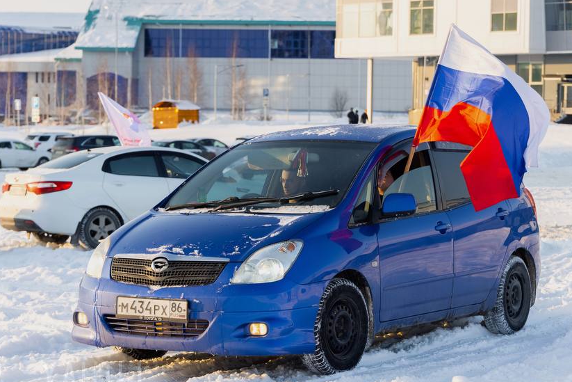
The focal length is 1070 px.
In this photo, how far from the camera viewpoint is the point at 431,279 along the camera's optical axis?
26.1 ft

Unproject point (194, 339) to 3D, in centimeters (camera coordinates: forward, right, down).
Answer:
(680, -57, 93)

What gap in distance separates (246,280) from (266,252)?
0.22 m

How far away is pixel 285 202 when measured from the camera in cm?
764

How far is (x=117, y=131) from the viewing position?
2483 centimetres

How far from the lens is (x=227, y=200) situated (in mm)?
7926

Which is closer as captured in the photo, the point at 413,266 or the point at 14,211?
the point at 413,266

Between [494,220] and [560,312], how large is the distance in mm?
1468

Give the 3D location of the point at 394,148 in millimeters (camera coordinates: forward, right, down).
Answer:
(8208, 832, -325)

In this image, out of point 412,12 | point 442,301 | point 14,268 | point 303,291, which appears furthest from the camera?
point 412,12

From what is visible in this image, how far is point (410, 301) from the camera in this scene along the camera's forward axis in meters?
7.77

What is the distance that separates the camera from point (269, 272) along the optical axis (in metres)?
6.81

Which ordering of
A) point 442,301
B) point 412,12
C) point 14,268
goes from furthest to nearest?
point 412,12
point 14,268
point 442,301

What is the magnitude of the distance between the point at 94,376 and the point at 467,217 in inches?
126

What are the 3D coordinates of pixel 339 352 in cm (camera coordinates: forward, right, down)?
(710, 35, 106)

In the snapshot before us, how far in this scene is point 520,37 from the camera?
213ft

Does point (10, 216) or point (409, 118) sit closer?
point (10, 216)

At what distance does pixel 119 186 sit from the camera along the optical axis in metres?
14.6

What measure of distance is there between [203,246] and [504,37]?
201 feet

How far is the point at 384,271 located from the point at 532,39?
60057mm

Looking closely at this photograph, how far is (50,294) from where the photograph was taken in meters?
10.4

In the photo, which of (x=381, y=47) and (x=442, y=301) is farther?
(x=381, y=47)

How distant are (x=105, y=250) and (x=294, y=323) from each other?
58.2 inches
